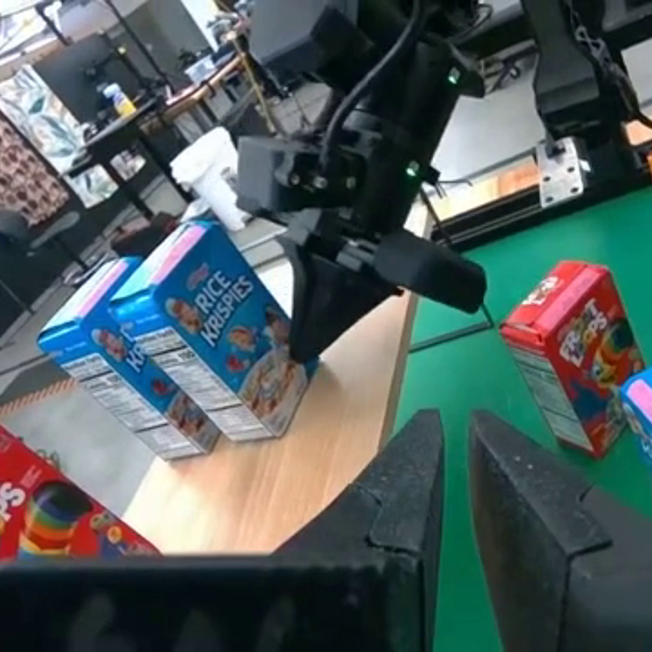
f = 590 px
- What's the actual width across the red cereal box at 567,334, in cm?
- ~8.0 cm
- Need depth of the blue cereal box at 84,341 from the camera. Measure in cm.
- ~33.9 cm
